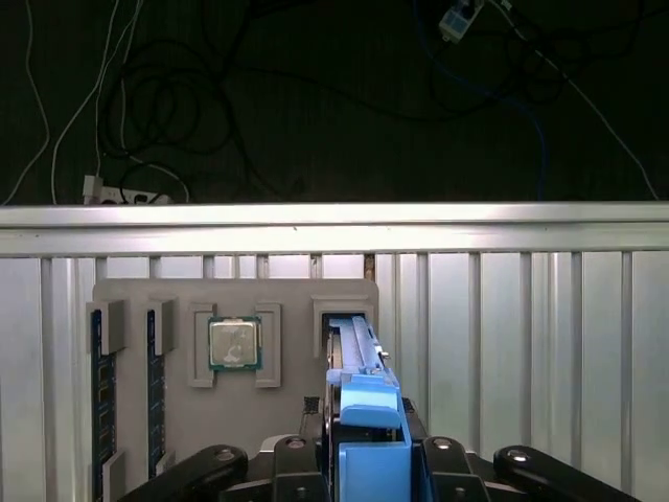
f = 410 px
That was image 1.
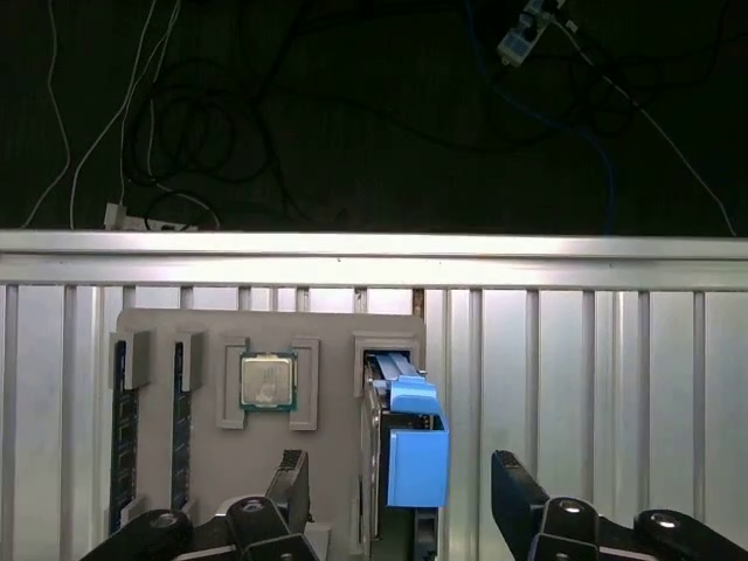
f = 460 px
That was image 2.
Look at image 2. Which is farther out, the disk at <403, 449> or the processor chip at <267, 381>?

Looks like the processor chip.

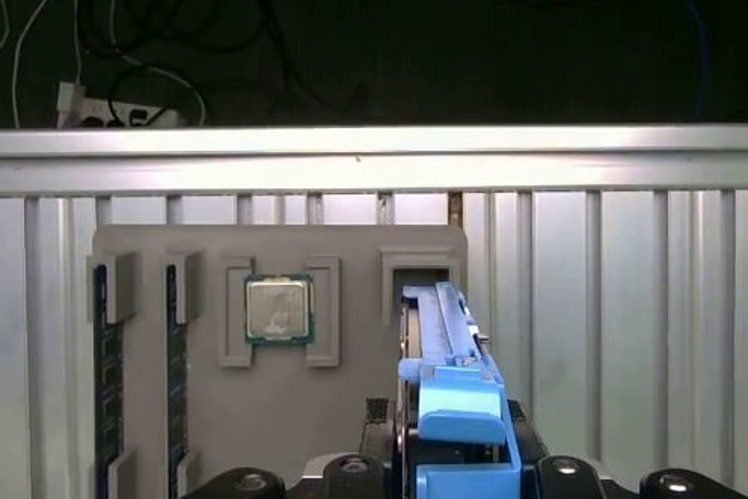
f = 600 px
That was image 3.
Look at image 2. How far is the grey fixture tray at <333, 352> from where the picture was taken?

Depth: 12 inches.

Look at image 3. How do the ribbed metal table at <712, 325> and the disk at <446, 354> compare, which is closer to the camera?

I'd say the disk.

